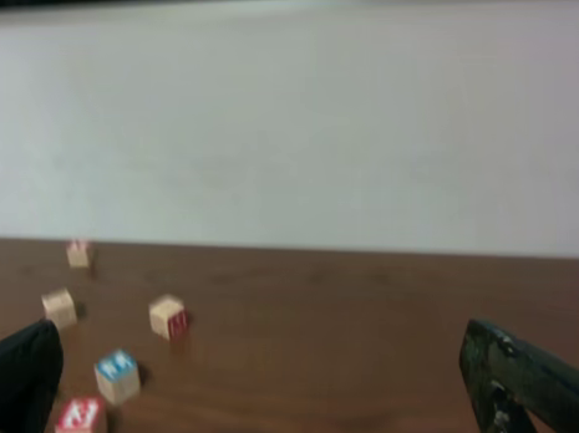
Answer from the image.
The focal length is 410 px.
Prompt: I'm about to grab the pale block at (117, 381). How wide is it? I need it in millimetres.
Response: Close to 40 millimetres.

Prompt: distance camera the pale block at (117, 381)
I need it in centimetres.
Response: The pale block at (117, 381) sits about 36.9 centimetres away.

